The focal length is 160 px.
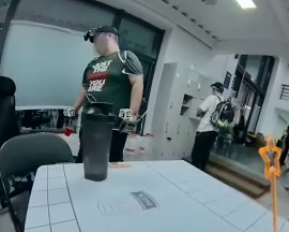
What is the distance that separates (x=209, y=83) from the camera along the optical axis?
3306mm

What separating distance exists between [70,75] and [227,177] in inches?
123.70

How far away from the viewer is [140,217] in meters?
0.307

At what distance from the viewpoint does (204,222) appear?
0.289 metres

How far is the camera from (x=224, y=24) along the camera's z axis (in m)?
2.964

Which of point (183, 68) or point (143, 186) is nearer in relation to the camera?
point (143, 186)

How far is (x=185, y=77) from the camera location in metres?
3.005

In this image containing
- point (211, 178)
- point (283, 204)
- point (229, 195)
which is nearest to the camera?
point (229, 195)

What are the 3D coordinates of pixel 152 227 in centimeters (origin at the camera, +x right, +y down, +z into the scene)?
(0.3, 21.6, 27.7)

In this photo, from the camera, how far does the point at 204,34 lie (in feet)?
11.480

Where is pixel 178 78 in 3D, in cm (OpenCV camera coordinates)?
(56.0, -66.2, 293.0)

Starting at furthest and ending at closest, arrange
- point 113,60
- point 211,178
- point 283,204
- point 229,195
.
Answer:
point 283,204
point 113,60
point 211,178
point 229,195

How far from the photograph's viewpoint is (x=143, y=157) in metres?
3.025

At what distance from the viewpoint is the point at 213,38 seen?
3.656 m

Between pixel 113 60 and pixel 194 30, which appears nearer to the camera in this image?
pixel 113 60

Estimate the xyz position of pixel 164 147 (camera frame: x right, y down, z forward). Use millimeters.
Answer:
(346, 564, 2956)

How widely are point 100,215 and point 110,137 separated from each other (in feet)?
0.738

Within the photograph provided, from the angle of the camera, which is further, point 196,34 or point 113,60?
point 196,34

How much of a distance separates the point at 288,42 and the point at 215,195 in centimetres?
319.4

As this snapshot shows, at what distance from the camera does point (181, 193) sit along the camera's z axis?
42.5cm

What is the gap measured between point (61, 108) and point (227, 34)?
3479 mm

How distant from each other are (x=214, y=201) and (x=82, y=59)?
3.054 metres

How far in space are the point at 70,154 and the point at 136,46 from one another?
2.759 metres
